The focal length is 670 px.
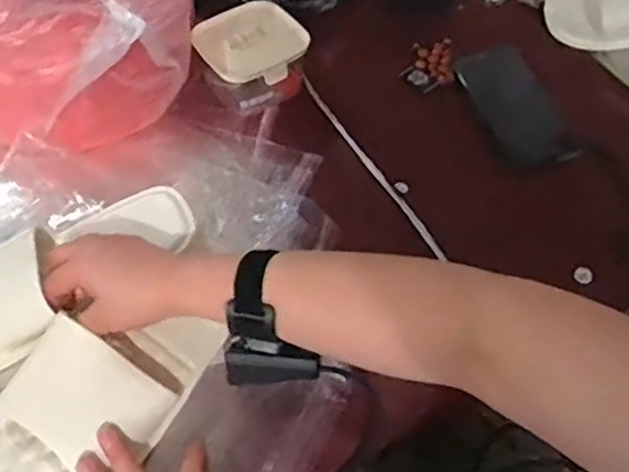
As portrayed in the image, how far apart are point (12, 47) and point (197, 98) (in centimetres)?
22.3

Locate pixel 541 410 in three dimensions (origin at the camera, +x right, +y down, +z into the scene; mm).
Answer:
(120, 93, 382)

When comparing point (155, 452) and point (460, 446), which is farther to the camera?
point (460, 446)

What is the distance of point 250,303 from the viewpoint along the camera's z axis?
1.531 feet

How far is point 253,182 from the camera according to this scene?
0.657 meters

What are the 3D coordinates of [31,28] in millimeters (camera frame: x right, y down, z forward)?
(-273, -201, 607)

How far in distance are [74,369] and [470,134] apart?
0.483 m

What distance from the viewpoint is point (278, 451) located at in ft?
1.751

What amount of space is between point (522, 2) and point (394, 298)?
0.613m

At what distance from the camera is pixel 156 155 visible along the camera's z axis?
69.0 cm

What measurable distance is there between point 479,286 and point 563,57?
516mm

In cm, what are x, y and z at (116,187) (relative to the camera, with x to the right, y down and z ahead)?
(-19.9, -4.8, 64.8)

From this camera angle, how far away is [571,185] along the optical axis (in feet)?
2.348

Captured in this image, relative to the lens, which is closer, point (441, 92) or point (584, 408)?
point (584, 408)

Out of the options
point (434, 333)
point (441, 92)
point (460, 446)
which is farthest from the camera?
point (441, 92)

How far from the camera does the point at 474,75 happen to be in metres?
0.786

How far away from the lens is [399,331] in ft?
1.399

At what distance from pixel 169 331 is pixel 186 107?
295mm

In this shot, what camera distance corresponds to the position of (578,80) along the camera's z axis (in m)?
0.780

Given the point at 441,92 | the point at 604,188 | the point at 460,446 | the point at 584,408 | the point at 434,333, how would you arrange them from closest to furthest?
the point at 584,408 → the point at 434,333 → the point at 460,446 → the point at 604,188 → the point at 441,92

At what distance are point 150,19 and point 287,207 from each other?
8.93 inches

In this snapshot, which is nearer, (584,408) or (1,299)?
(584,408)

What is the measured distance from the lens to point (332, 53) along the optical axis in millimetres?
800
